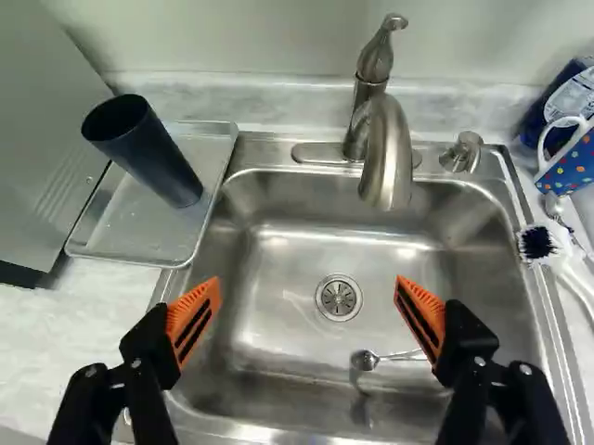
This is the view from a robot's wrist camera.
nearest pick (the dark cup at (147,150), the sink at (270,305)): dark cup
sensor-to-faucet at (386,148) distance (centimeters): 20.3
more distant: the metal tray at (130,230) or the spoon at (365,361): spoon
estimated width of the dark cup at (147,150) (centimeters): 8.1
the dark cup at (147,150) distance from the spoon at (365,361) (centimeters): 55.3
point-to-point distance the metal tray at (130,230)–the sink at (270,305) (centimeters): 32.7
